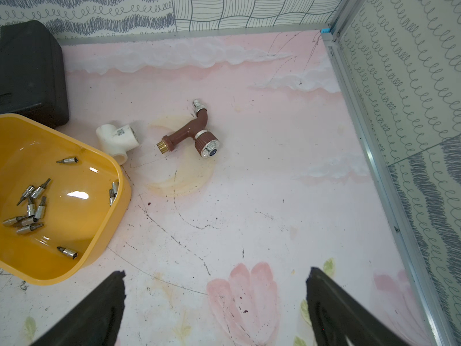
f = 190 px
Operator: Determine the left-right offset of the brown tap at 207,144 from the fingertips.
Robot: 0.5 inches to the left
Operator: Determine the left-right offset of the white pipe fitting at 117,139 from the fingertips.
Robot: 6.2 inches to the left
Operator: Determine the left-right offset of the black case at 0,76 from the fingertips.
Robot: 13.7 inches to the left
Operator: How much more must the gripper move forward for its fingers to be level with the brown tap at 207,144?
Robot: 9.2 inches
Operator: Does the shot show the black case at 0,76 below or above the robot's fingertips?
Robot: above
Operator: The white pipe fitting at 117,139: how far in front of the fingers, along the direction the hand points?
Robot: 9.3 inches
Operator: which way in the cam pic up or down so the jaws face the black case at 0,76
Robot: up
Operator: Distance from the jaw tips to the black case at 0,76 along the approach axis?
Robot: 10.8 inches
